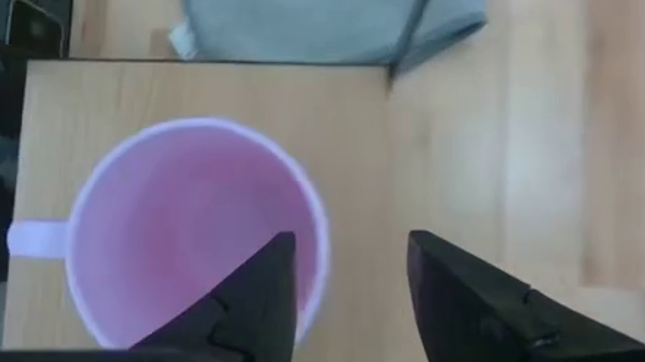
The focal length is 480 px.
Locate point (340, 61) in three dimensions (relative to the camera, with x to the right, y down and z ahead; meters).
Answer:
(0.010, -0.069, 0.275)

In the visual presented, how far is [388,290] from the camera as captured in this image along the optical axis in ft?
0.918

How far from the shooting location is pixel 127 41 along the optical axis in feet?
0.968

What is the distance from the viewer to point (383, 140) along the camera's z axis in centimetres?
23.8

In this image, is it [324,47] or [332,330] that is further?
[324,47]

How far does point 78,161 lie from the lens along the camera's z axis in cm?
24.5

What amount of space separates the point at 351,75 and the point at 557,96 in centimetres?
12.8

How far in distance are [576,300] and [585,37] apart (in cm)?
15.2

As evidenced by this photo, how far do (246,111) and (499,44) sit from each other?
156 mm

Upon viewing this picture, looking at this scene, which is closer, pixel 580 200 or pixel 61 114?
pixel 61 114

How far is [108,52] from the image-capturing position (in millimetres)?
296

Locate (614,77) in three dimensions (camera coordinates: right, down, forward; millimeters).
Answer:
(169, -60, 278)

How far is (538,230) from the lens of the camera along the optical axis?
0.277 meters

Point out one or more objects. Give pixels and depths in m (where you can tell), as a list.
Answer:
- lilac mug [195,245]
- shelf board [128,105]: 0.246 m

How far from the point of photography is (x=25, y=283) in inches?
9.63

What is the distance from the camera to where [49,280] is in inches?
9.61

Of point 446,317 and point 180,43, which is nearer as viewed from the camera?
point 446,317

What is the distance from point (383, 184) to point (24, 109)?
19.4 centimetres
